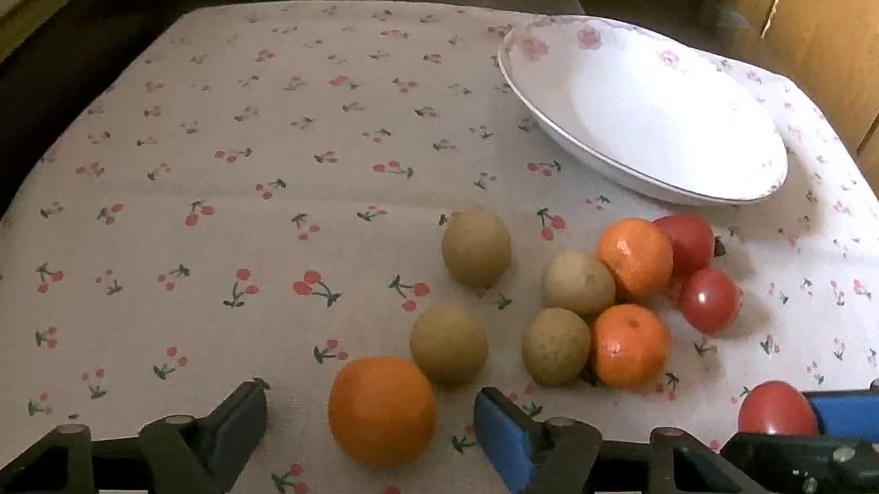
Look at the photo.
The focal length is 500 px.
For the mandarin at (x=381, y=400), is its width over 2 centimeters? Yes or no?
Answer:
Yes
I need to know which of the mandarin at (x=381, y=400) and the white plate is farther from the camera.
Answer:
The white plate
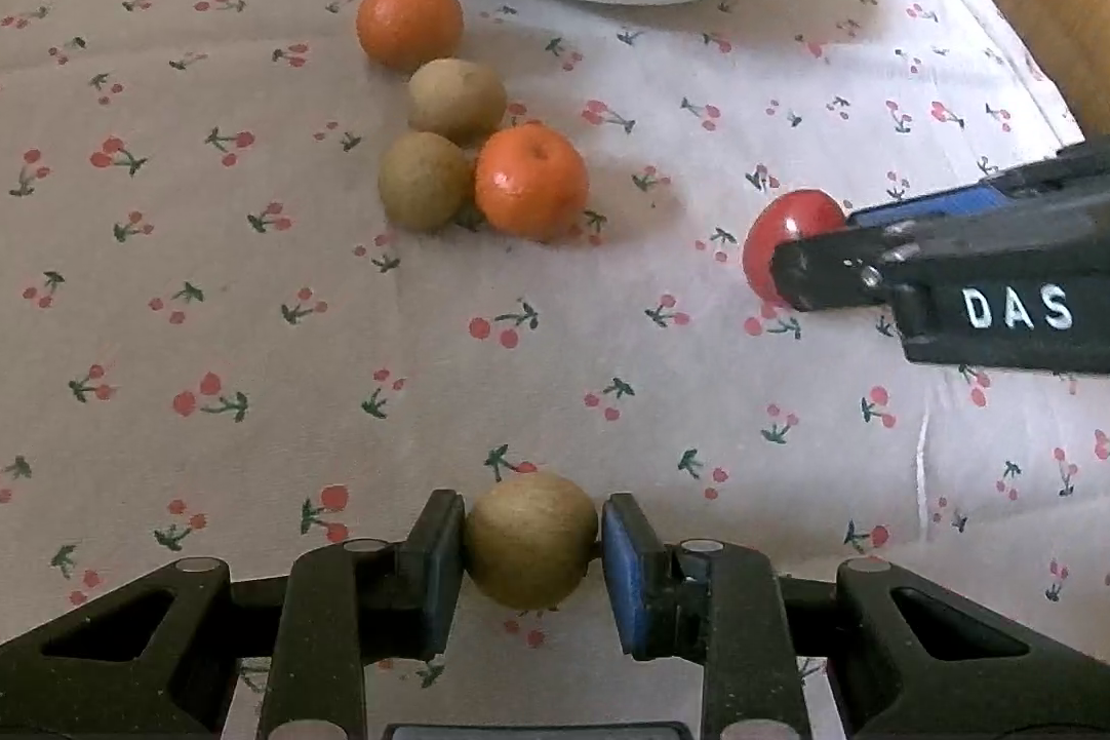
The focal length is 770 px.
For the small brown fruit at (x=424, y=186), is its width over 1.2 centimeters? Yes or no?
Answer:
Yes
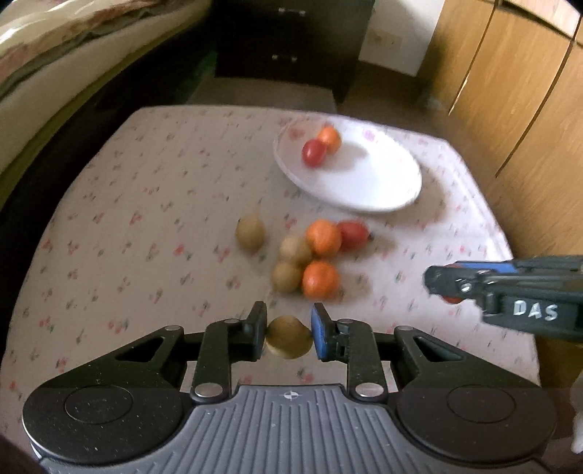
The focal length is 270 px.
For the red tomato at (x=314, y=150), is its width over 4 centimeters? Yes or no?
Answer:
No
